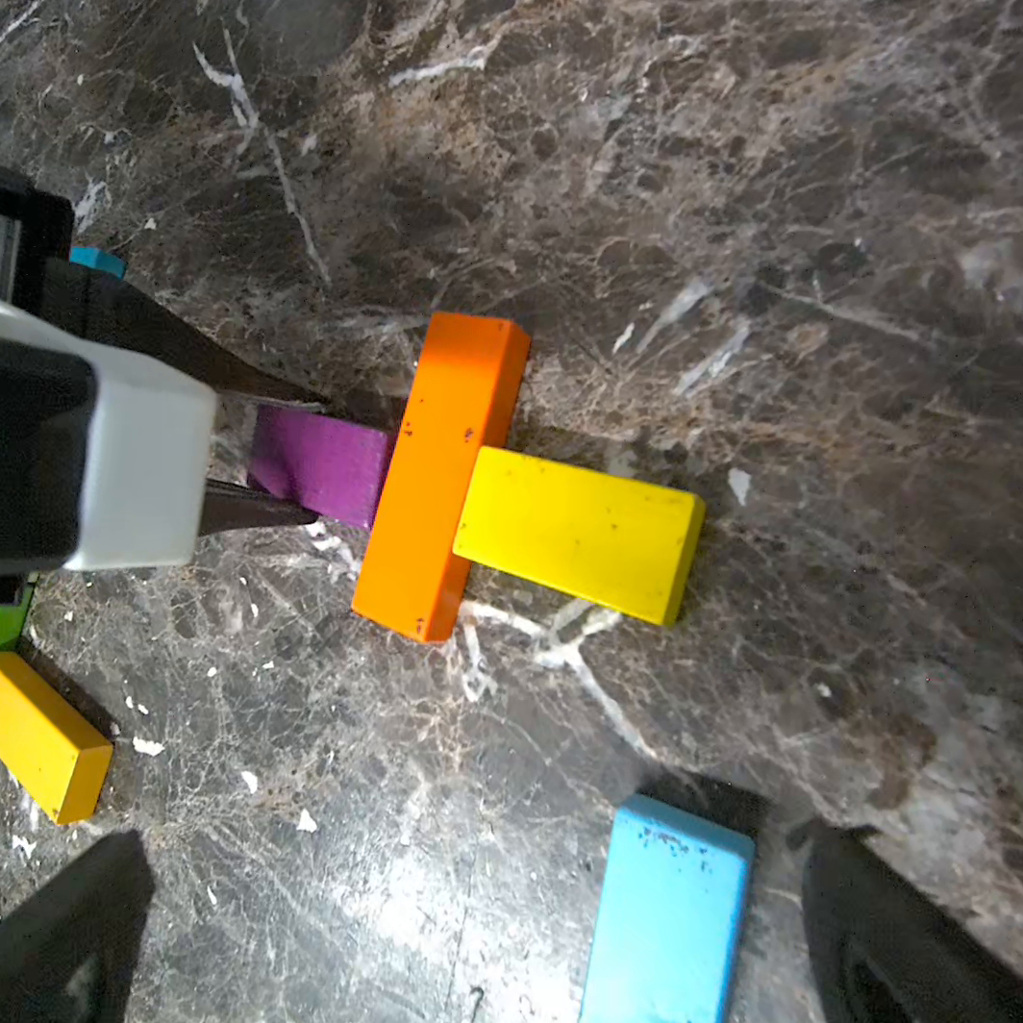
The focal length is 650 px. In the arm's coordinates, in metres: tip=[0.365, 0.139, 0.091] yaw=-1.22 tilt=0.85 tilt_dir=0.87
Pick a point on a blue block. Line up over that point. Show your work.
Blue block: pixel (665, 924)
Spot straight below the gripper: (621, 786)
Offset right in the picture ≈ 0.012 m
Offset up in the picture ≈ -0.023 m
Picture right, in the arm's axes = (cos(yaw), sin(yaw)) = (cos(-1.22), sin(-1.22)) = (0.344, -0.939)
Picture up, in the arm's axes = (-sin(yaw), cos(yaw)) = (0.939, 0.344)
Move = offset right × picture right + offset up × picture up = 0.012 × (0.344, -0.939) + (-0.023) × (0.939, 0.344) = (-0.017, -0.019) m
New position = tip + move = (0.365, 0.139) + (-0.017, -0.019) = (0.348, 0.120) m
Length of the move = √((-0.017)² + (-0.019)²) = 0.025 m
Lined up before the move (within 0.02 m)? 0.025 ≥ 0.02, so no
